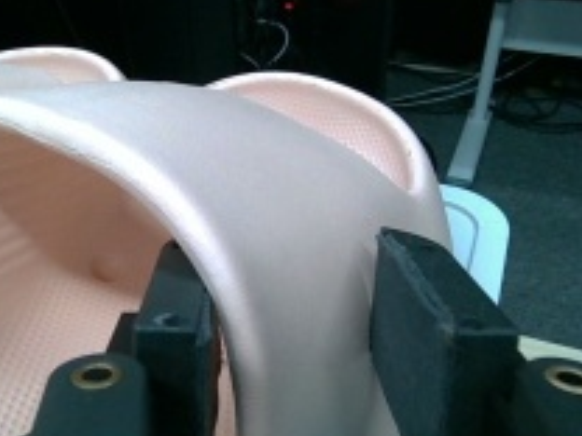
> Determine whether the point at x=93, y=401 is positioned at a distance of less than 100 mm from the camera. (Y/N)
Y.
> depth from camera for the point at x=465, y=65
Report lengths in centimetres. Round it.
214 cm.
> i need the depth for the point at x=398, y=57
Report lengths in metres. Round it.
2.21 m.
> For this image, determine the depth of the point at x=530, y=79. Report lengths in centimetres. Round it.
205 cm.
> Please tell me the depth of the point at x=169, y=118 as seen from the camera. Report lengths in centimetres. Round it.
9 cm.
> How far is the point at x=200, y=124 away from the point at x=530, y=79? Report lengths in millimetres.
2148 mm.
